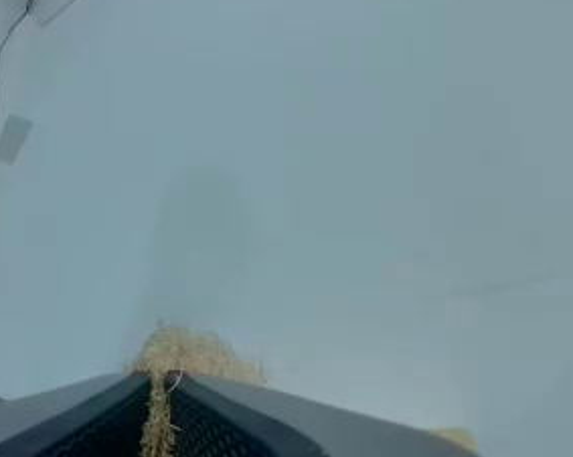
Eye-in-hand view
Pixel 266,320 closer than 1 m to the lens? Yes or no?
yes

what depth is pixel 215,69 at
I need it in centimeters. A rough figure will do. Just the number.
67

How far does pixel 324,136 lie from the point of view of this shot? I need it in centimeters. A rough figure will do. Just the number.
61

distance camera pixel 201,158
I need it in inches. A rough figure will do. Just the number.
26

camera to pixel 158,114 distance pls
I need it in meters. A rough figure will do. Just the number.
0.70

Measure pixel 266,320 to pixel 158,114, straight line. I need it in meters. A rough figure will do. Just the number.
0.56

